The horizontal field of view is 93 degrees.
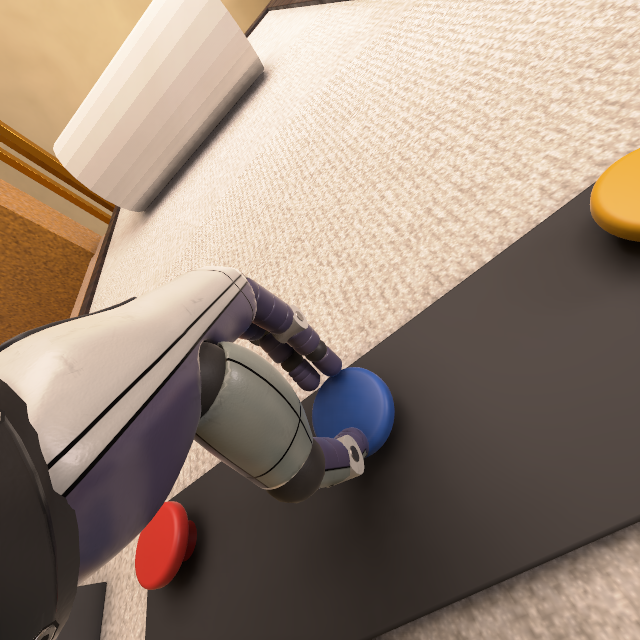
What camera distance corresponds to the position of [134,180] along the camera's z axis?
783 millimetres

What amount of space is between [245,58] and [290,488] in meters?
0.91

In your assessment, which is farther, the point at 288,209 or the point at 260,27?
the point at 260,27

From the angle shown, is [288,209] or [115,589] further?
[288,209]

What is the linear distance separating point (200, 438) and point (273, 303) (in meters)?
0.08

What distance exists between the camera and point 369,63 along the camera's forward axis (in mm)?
437

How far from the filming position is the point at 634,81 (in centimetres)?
19.4

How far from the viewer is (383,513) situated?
16.1 centimetres

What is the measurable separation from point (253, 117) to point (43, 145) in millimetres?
2942

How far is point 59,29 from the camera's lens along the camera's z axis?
2.09m

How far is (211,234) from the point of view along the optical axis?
0.52 meters

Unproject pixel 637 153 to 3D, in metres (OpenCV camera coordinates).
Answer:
(0.147, -0.077, 0.139)

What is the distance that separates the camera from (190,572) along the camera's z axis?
219 millimetres

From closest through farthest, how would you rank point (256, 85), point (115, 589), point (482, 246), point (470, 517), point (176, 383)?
point (176, 383), point (470, 517), point (482, 246), point (115, 589), point (256, 85)

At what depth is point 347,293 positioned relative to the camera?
26.5 centimetres

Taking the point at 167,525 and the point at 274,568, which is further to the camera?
the point at 167,525

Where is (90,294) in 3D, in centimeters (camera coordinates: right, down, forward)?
(-63.9, -7.1, 83.5)

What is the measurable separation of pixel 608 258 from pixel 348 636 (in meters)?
0.23

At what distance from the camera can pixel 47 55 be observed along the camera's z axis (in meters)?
2.15

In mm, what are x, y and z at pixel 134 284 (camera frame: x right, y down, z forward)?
(-407, -78, 658)

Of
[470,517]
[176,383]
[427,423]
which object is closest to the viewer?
[176,383]

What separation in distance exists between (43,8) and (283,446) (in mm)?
3404

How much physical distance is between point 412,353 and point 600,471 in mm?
97
